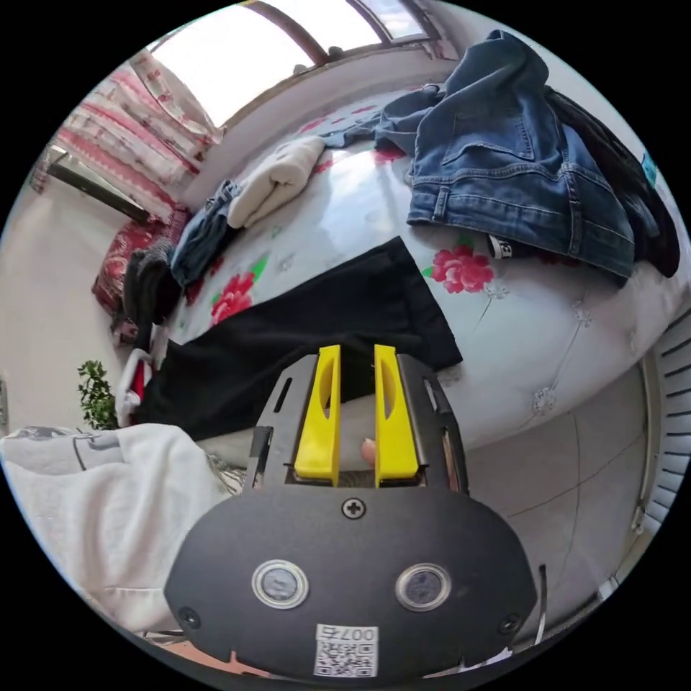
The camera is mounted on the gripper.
Which is the closer of the two, the spot at pixel (337,227) or the rolled cream towel?
spot at pixel (337,227)
